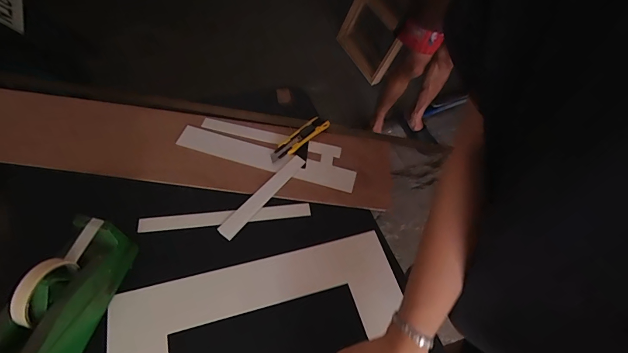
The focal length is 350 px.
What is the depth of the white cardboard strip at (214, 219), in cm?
63.4
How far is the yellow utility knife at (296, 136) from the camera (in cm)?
74.1
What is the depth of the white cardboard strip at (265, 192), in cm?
66.7
